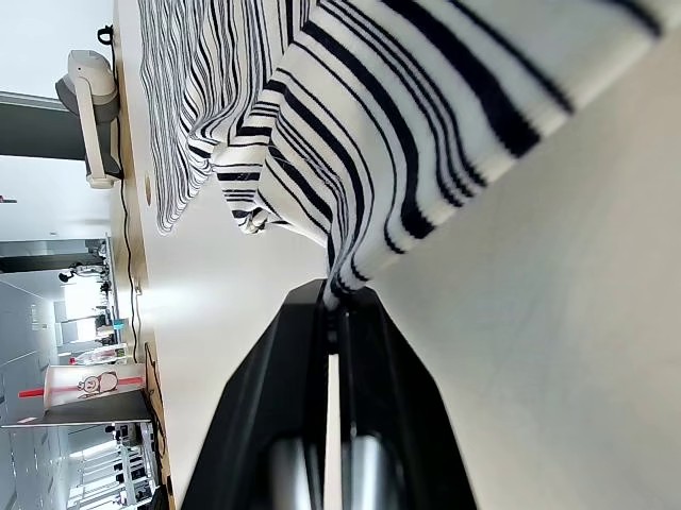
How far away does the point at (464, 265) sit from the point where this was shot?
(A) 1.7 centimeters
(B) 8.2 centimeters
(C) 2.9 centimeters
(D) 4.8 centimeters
(B)
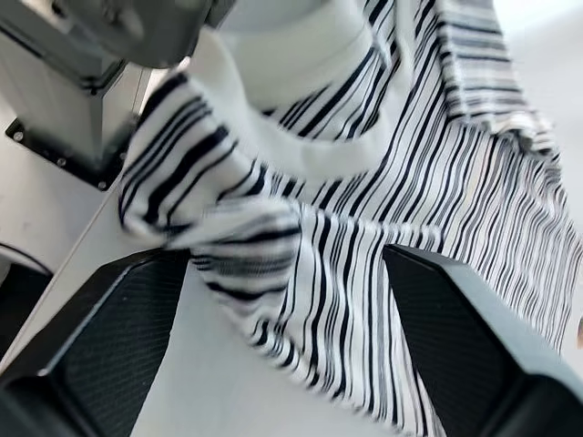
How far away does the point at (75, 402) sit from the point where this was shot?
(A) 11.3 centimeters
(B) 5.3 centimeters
(B)
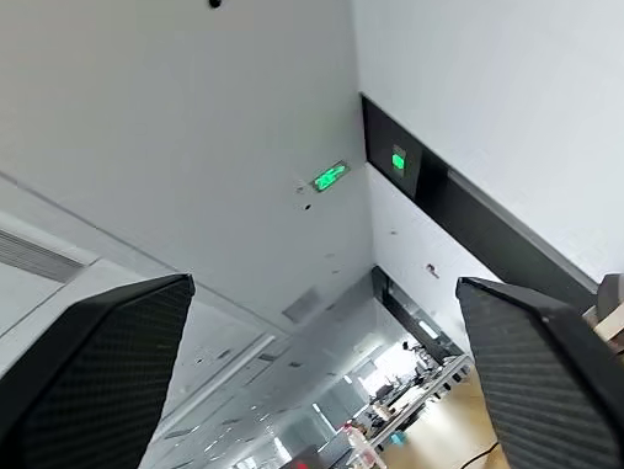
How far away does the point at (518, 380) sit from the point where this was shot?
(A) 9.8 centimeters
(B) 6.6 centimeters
(B)
